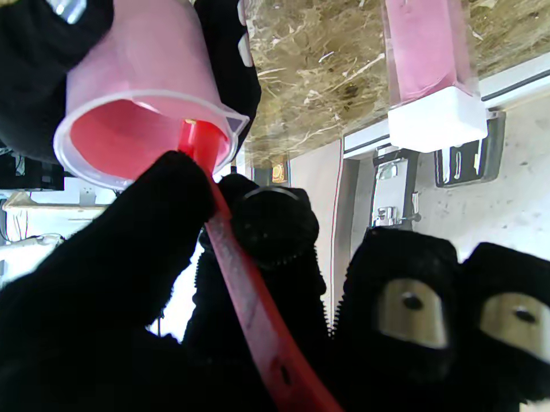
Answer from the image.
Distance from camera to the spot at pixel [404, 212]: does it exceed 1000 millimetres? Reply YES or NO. NO.
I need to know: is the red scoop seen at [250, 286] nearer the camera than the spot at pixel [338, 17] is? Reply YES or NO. YES.
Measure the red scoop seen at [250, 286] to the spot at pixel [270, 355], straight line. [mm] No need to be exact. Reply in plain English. About 16 millimetres.
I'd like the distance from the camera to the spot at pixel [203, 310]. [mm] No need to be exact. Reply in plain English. Depth: 80 millimetres.
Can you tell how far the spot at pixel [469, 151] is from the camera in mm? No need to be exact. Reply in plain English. 437 millimetres from the camera.
